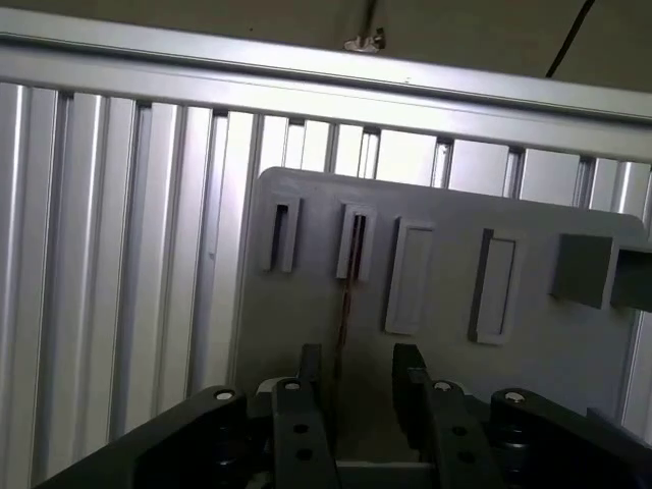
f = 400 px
The distance between the lens and the grey fixture tray at [296, 326] is 209 mm.
The spot at pixel [554, 94] sits 212 mm from the camera.
In camera coordinates, the spot at pixel [492, 257] has a depth of 203 mm.
From the viewpoint of this photo, the spot at pixel [464, 398] is 104 mm away.
The spot at pixel [586, 323] sits 214 mm from the camera.
The estimated depth of the spot at pixel [442, 114] from the camera is 211 mm.
From the lens, the spot at pixel [224, 260] is about 214 mm away.
The spot at pixel [320, 114] appears at a camera distance of 210 mm.
